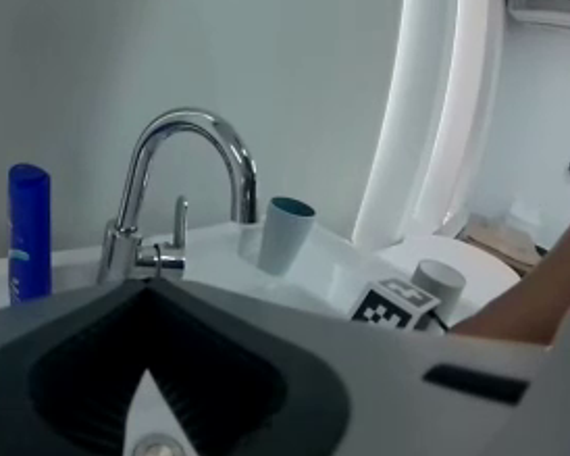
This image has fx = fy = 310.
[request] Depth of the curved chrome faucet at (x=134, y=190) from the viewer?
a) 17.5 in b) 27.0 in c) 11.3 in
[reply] c)
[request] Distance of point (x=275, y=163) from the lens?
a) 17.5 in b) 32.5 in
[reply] b)
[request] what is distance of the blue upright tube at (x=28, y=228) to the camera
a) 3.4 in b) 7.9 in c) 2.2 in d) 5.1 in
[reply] b)
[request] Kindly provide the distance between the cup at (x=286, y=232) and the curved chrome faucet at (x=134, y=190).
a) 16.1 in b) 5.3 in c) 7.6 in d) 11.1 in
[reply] d)
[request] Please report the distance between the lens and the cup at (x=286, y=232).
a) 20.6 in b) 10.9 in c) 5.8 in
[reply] a)
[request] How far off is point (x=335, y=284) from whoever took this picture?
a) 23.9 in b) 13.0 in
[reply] a)
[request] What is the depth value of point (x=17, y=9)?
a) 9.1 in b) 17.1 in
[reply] a)
